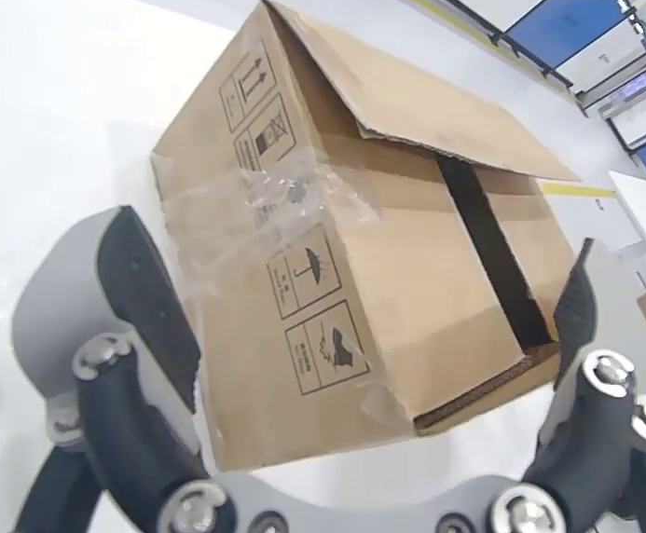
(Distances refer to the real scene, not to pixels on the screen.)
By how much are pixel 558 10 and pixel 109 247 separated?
434.9 centimetres

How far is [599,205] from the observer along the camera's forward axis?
11.611 feet

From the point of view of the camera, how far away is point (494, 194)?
0.339 meters

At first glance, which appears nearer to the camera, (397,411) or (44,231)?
(397,411)

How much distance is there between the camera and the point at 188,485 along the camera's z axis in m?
0.066

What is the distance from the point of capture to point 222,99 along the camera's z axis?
258mm

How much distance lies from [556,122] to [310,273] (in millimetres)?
4349

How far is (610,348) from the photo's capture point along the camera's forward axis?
0.283ft

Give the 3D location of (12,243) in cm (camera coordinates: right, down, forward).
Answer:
(-18.0, -1.3, 26.6)

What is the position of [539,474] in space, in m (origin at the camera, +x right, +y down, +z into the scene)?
(0.033, 0.032, 0.069)

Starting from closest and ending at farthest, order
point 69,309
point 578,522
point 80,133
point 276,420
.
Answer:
point 578,522 < point 69,309 < point 276,420 < point 80,133

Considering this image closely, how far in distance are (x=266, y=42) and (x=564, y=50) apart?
4.715 metres

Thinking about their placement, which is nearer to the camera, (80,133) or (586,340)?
(586,340)

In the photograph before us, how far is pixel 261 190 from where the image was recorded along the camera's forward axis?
9.18 inches

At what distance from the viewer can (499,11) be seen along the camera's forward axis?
10.560 ft

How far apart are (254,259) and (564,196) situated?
345.4 centimetres

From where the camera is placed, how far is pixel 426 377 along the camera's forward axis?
0.643 feet

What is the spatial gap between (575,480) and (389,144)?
21.3 centimetres

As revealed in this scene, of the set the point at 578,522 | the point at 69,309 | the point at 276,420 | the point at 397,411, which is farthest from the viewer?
the point at 276,420

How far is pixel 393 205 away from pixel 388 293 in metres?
0.053

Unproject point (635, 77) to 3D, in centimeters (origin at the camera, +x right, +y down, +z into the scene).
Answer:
(349.7, -210.4, 448.1)

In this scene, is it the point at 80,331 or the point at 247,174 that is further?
the point at 247,174

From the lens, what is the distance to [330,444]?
209mm
